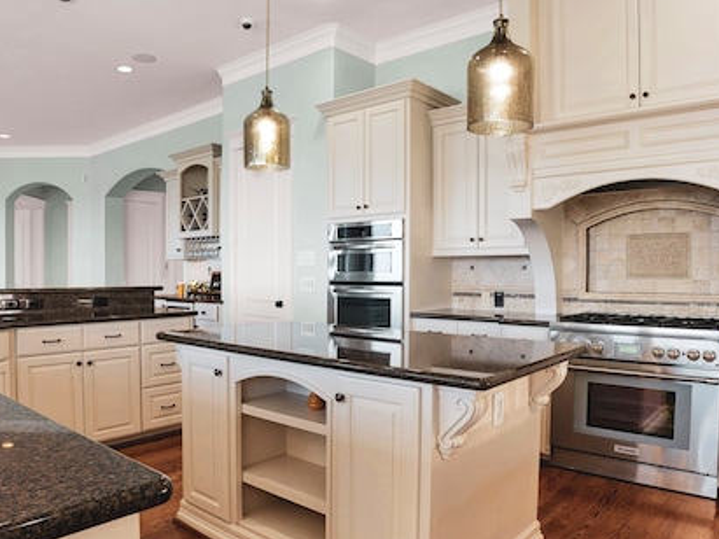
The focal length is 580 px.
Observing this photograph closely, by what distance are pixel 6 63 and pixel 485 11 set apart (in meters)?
4.06

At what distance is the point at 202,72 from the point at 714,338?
176 inches

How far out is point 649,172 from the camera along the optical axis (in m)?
3.20

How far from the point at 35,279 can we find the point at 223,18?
714 cm

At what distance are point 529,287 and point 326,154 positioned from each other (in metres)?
1.76

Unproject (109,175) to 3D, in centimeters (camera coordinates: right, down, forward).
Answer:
(-340, -127, 762)

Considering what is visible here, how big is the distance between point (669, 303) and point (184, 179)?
4819 millimetres

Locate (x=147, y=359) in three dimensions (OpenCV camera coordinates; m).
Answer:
(-1.47, 0.62, 3.93)

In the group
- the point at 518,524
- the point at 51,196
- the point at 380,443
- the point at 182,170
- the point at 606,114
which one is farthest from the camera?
the point at 51,196

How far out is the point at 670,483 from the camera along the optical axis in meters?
3.22

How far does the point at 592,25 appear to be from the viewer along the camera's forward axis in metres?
3.34

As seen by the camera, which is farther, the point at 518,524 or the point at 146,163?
the point at 146,163

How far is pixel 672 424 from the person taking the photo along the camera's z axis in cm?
322

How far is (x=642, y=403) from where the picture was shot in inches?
130

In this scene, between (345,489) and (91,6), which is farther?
(91,6)

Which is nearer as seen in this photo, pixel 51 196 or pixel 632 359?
pixel 632 359

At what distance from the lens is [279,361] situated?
2.24 meters

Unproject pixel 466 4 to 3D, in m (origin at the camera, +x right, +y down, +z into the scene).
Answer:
(0.73, -1.84, 4.04)

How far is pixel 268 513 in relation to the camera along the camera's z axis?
2504 millimetres

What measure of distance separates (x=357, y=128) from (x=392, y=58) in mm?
879

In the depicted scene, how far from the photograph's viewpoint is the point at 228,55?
4794mm

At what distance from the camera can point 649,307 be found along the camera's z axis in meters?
3.77

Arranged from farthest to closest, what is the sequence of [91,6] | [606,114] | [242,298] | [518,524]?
[242,298]
[91,6]
[606,114]
[518,524]
